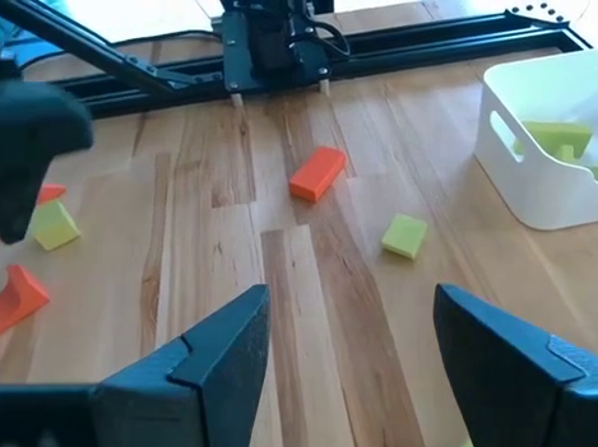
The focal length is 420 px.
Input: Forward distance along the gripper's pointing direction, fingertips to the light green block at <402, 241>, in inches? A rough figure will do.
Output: Roughly 9 inches.
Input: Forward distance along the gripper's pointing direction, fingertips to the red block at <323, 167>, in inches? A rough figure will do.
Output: Roughly 12 inches.
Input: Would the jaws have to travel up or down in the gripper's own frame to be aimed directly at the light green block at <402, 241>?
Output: Down.
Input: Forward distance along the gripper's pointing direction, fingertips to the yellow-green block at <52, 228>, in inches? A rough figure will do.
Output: Roughly 10 inches.
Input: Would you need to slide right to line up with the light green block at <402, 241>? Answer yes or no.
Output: Yes.
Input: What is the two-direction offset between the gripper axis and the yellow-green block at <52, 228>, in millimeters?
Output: Left: 250 millimeters, down: 73 millimeters.
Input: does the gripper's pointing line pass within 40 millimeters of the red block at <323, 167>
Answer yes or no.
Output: Yes.
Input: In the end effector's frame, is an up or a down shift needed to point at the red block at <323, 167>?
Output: Down.
